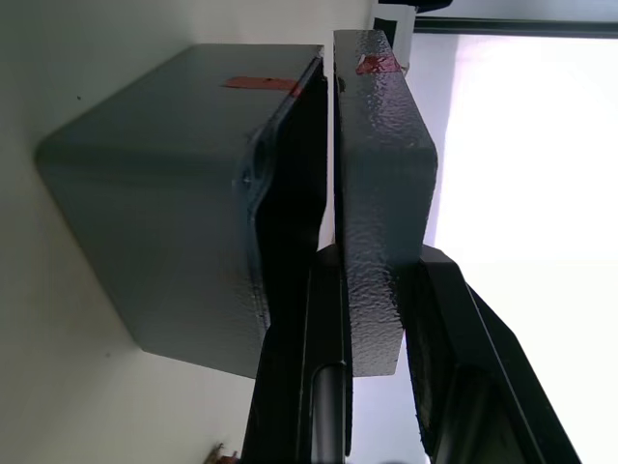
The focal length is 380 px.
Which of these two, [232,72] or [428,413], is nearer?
[428,413]

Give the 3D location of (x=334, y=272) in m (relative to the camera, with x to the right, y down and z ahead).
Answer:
(0.005, 0.009, 0.080)

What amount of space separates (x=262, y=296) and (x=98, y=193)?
0.122 feet

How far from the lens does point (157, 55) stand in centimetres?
10.1

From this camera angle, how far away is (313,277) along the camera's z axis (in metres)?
0.08

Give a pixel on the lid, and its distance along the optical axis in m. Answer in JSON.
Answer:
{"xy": [381, 174], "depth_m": 0.066}

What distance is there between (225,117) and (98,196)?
1.13 inches

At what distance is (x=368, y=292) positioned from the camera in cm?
8.2

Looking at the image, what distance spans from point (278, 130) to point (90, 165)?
0.118ft

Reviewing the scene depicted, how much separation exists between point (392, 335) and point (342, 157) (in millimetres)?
48

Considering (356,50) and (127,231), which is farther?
(356,50)

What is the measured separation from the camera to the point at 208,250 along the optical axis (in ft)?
0.24

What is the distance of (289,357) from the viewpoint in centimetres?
6.3

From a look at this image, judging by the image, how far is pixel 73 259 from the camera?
0.08 meters

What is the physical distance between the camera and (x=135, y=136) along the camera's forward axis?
7.0 centimetres

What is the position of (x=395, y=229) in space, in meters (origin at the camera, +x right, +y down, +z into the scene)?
(0.016, 0.000, 0.072)

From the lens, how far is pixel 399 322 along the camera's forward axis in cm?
8.9

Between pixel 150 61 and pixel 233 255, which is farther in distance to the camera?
pixel 150 61
